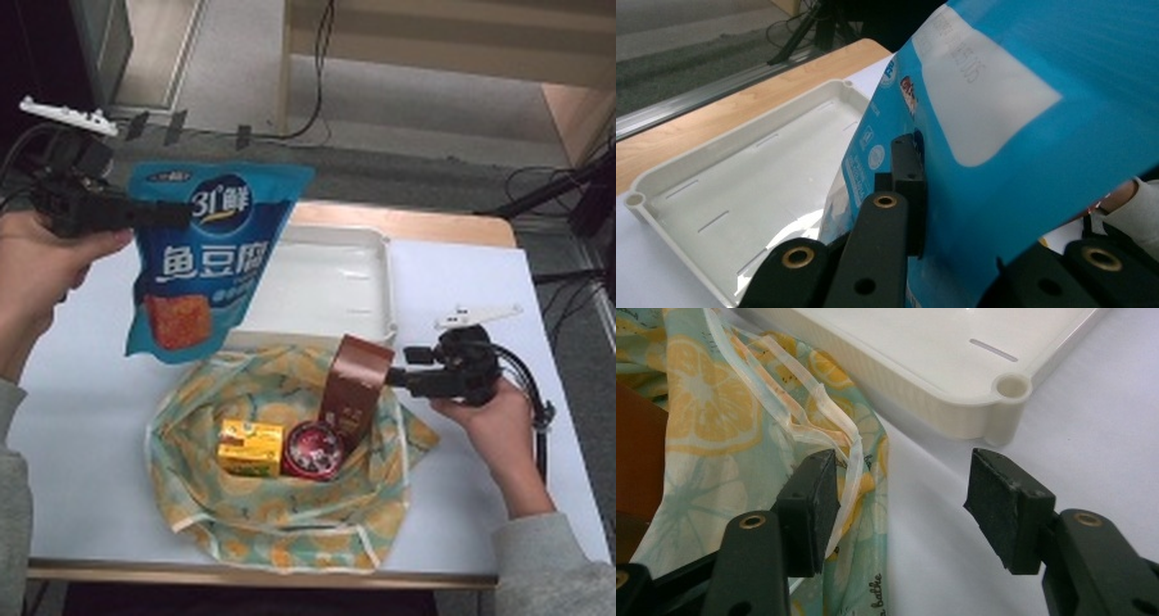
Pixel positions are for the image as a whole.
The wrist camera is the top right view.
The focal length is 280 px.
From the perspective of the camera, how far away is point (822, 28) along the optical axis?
158.3cm

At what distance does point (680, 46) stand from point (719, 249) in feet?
4.921

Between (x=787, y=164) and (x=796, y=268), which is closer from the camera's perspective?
(x=796, y=268)

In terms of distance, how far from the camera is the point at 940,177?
3.20 inches

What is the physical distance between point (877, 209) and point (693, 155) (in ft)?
1.066

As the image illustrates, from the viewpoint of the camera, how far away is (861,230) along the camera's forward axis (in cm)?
6.3

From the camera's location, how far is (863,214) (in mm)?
68

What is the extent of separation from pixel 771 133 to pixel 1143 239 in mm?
559

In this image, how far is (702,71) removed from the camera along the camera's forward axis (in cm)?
130.9

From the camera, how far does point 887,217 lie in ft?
0.220

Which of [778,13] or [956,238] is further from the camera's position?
[778,13]

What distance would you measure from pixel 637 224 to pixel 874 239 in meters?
0.342

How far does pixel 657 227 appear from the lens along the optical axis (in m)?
0.254

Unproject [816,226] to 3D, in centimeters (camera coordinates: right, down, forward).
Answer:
(-8.6, 8.8, 33.8)

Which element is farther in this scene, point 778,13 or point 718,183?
point 778,13

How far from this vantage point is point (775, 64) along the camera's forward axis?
1487mm

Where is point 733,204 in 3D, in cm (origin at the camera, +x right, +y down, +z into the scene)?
(-18.0, 5.9, 32.3)
